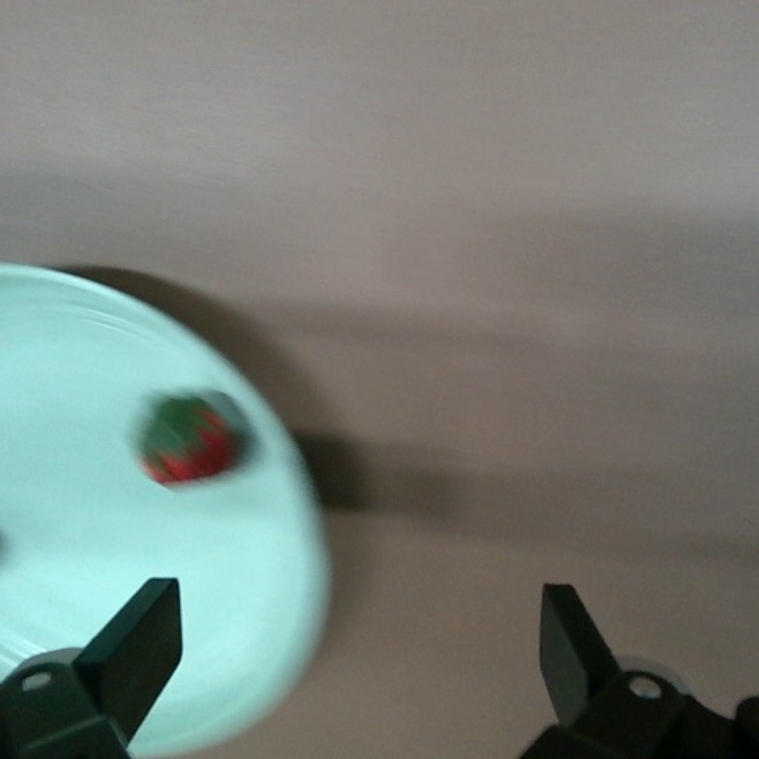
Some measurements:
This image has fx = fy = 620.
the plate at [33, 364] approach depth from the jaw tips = 6 centimeters
